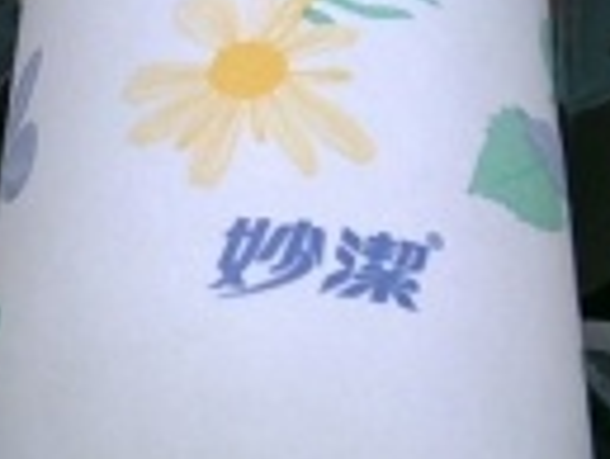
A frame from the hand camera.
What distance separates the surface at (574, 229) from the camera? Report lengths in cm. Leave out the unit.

10.7

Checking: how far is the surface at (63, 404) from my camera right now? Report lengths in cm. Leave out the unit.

6.3

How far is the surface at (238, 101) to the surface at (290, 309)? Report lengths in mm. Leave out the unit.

16

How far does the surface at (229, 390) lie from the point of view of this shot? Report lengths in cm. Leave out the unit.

6.1

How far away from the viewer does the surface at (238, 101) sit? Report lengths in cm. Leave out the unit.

7.0

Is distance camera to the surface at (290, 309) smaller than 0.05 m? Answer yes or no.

No.

